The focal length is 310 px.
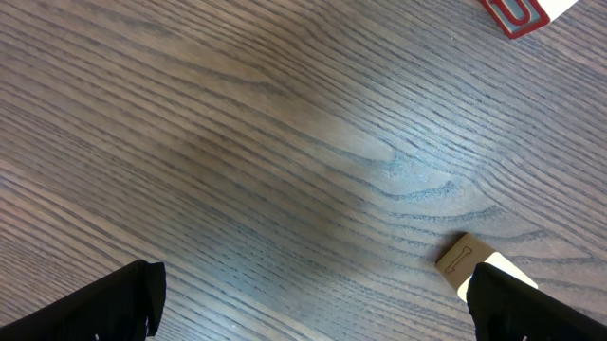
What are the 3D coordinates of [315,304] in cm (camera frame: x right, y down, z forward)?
(0.6, 8.1, 18.7)

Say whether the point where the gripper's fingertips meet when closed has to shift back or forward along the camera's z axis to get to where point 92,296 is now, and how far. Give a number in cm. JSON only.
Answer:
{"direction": "back", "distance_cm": 2.6}

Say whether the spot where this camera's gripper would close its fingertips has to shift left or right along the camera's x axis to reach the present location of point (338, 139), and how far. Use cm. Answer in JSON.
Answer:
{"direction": "right", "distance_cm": 2.0}

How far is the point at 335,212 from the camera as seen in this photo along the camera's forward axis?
0.179 metres

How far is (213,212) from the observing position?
182 millimetres

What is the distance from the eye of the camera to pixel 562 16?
0.532ft

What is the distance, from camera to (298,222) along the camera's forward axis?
18.1 cm

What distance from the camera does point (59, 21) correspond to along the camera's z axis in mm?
171

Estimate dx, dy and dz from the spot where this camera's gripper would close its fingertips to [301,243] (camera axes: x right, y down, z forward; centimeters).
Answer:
(-0.1, 0.9, 8.7)

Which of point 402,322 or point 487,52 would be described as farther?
point 402,322

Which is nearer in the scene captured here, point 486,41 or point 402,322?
point 486,41

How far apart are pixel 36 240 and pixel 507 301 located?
244mm

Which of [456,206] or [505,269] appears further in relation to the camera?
[456,206]

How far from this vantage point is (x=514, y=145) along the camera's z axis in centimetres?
17.1

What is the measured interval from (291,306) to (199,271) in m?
0.060

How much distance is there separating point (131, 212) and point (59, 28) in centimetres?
11.1

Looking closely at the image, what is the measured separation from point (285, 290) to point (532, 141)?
166 mm

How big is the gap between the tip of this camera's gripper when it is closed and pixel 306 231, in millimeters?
86

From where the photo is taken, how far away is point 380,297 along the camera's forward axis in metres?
0.186

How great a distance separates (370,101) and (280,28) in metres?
0.063

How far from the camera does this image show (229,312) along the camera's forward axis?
0.623ft

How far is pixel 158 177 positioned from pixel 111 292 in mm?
116

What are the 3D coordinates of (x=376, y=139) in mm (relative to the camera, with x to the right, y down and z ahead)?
(40, -18, 173)

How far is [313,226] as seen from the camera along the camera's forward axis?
0.594 feet

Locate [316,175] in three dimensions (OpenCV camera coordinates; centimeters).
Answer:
(0.7, 0.2, 17.7)
